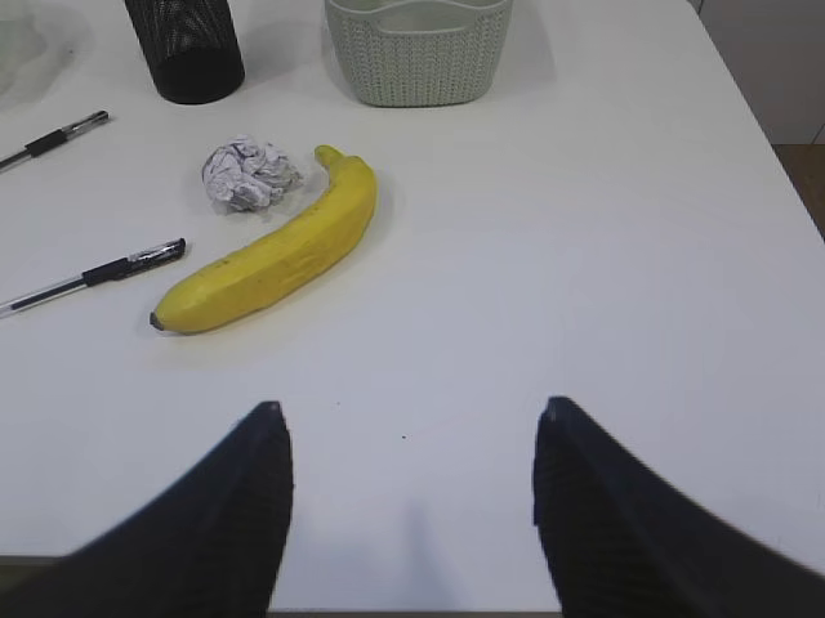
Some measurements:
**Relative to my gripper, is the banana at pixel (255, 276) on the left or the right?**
left

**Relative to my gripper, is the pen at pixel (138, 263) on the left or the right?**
left

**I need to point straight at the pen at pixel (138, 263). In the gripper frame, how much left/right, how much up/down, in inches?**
left by 7.0 / down by 3.6

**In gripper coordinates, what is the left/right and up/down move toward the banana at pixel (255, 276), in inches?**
left by 3.5 / down by 3.3

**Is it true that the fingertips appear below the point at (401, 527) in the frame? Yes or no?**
no

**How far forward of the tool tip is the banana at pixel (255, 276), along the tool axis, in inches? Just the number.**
10.2

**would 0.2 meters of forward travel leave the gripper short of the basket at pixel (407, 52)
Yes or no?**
yes

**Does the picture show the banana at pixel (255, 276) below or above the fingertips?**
above

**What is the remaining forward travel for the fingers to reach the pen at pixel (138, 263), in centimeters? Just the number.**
30.3

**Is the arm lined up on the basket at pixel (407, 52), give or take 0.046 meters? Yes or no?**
yes

